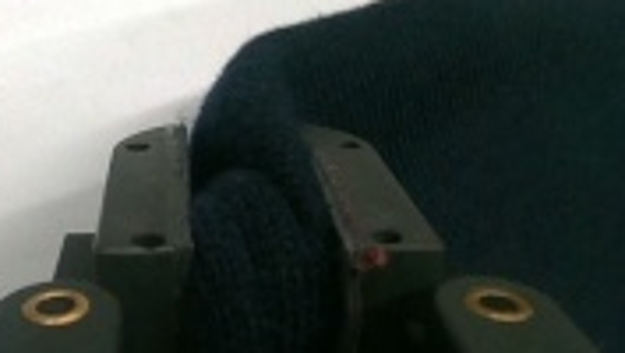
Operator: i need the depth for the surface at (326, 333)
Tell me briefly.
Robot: Somewhere near 8.5 cm.
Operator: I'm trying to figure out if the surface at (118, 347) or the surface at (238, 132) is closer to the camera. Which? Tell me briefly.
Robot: The surface at (118, 347), it seems.
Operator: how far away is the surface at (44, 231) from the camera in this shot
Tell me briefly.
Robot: Maybe 11.2 cm.
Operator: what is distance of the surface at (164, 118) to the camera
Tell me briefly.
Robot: The surface at (164, 118) sits about 13.1 cm away.
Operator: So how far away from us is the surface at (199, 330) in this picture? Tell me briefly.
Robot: Around 8.2 cm.
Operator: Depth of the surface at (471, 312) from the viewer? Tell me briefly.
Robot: Roughly 7.8 cm from the viewpoint.
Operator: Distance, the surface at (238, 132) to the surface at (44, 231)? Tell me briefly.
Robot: Roughly 3.5 cm.
